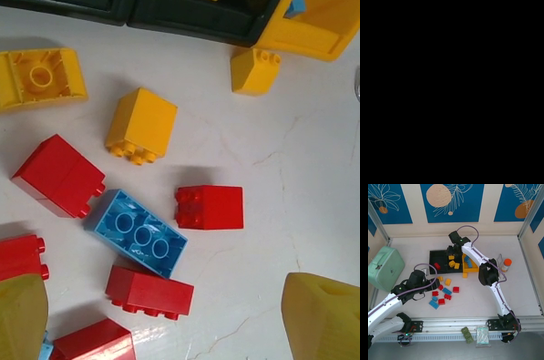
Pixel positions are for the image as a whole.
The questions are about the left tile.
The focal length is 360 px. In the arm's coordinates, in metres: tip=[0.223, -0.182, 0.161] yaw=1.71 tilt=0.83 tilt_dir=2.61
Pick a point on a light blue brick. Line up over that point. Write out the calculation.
Light blue brick: at (136, 232)
Spot straight below the gripper: (33, 255)
Gap right in the picture ~ 0.068 m
Gap up in the picture ~ 0.011 m
Picture right, in the arm's axes = (cos(yaw), sin(yaw)) = (cos(1.71), sin(1.71)) = (-0.139, 0.990)
Picture up, in the arm's axes = (-sin(yaw), cos(yaw)) = (-0.990, -0.139)
Move = gap right * picture right + gap up * picture up = 0.068 * (-0.139, 0.990) + 0.011 * (-0.990, -0.139) = (-0.020, 0.066) m
Target = tip + move = (0.223, -0.182) + (-0.020, 0.066) = (0.203, -0.116) m
Length of the move = sqrt((-0.020)**2 + 0.066**2) = 0.069 m
Lined up to begin with (within 0.02 m)? 0.069 >= 0.02, so no
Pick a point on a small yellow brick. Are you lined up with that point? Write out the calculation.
Small yellow brick: at (255, 68)
Spot straight below the gripper: (33, 255)
Gap right in the picture ~ 0.173 m
Gap up in the picture ~ 0.144 m
Picture right, in the arm's axes = (cos(yaw), sin(yaw)) = (cos(1.71), sin(1.71)) = (-0.139, 0.990)
Picture up, in the arm's axes = (-sin(yaw), cos(yaw)) = (-0.990, -0.139)
Move = gap right * picture right + gap up * picture up = 0.173 * (-0.139, 0.990) + 0.144 * (-0.990, -0.139) = (-0.167, 0.151) m
Target = tip + move = (0.223, -0.182) + (-0.167, 0.151) = (0.056, -0.031) m
Length of the move = sqrt((-0.167)**2 + 0.151**2) = 0.225 m
Lined up (within 0.02 m)? 0.225 >= 0.02, so no
